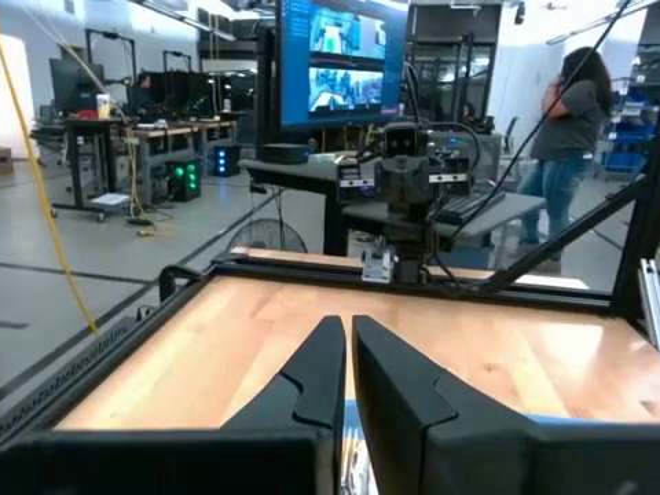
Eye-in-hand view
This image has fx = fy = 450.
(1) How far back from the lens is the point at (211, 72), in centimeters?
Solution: 523.6
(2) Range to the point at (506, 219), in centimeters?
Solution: 113.9
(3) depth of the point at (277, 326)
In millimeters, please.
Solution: 672
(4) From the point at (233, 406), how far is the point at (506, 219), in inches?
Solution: 34.9
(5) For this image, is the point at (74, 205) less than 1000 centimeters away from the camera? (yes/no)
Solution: Yes
